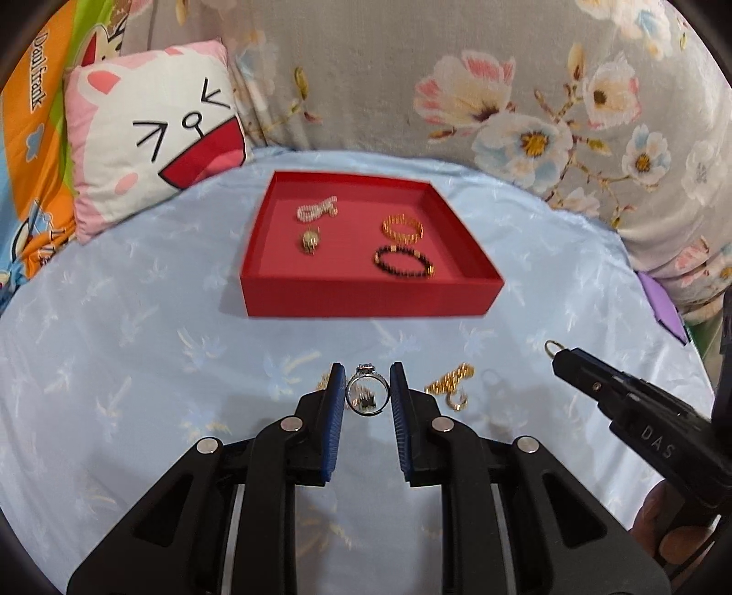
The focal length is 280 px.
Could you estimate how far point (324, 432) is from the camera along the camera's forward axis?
76mm

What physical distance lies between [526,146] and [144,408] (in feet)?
2.285

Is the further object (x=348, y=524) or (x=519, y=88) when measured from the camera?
(x=519, y=88)

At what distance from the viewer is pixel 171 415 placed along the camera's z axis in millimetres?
155

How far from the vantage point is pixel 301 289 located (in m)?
0.219

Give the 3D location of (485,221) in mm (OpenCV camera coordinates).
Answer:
(204, -130, 439)

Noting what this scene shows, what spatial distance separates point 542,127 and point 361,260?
469 mm

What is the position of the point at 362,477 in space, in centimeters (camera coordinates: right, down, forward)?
(-0.3, 11.7, 15.7)

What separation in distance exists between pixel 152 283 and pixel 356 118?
456mm

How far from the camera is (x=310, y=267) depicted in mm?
296

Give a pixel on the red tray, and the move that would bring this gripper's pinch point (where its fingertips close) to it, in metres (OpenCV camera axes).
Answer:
(366, 298), offset (0.001, -0.034, 0.108)

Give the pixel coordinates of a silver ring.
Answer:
[366,396]

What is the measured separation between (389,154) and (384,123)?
0.070 meters

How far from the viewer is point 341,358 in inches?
8.74

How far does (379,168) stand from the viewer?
0.494 meters

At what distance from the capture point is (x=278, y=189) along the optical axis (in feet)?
1.248

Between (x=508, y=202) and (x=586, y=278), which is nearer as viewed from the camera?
(x=586, y=278)

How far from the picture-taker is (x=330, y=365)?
0.215 m
